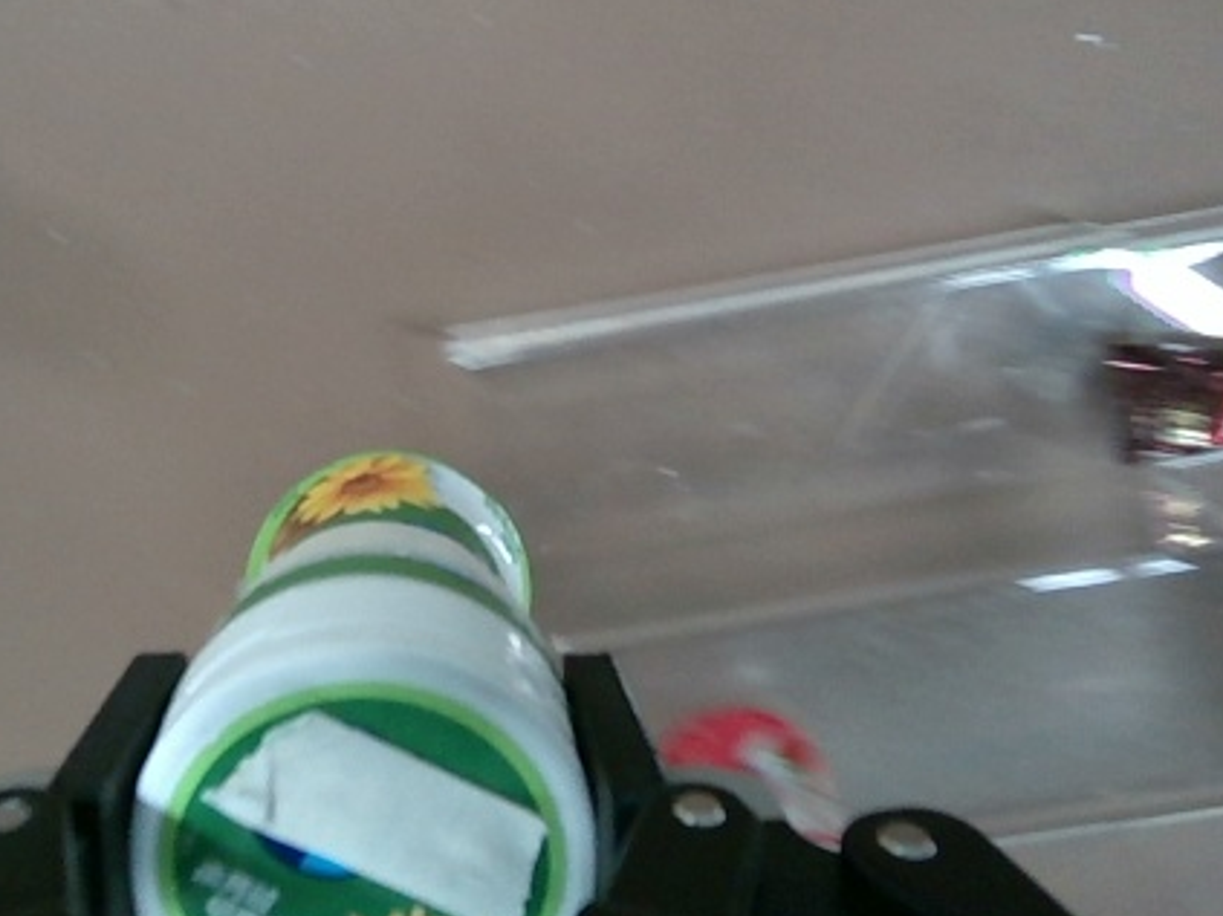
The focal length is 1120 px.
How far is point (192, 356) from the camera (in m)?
0.402
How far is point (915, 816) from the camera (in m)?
0.100
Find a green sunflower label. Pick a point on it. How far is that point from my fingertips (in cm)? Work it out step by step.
Where the fingertips would meet: pixel (380, 693), depth ≈ 15.5 cm
Green sunflower label: pixel (362, 845), depth ≈ 12.2 cm
Ahead = object depth - fingertip depth = 12.2 - 15.5 = -3.3 cm
Right of the fingertips ≈ 0.0 cm
Down from the fingertips ≈ 0.6 cm
Straight-line distance = √(ahead² + right² + down²) = √((-3.3)² + 0.0² + 0.6²) = 3.4 cm
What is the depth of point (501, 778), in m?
0.122
